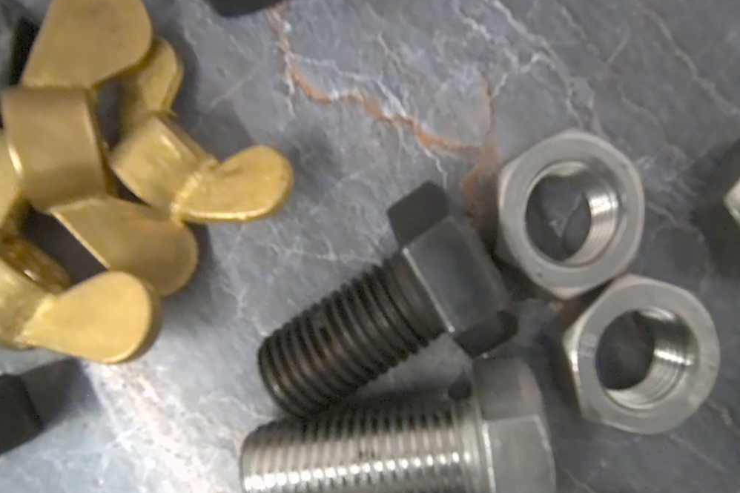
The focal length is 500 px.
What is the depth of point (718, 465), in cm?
9.4
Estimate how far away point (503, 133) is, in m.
0.09
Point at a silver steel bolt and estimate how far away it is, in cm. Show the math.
Location: (408, 455)
Endpoints: (245, 439), (549, 439)
Size in pixels = 549 - 245 = 304 px
Actual size: about 4.8 cm
Distance from the camera = focal length * actual size / size in pixels = 500 * 4.8 / 304 = 7.9 cm
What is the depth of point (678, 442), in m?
0.09
